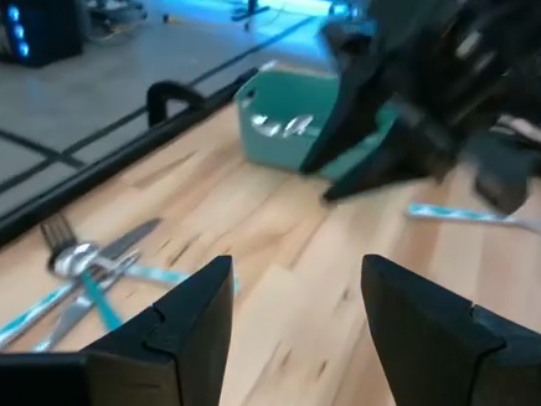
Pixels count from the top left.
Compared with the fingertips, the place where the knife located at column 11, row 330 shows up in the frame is lower.
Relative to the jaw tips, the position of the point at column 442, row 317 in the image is lower.
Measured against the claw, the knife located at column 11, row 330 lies left.
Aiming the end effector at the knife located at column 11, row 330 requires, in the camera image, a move down.
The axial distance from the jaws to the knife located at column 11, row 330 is 15 centimetres.
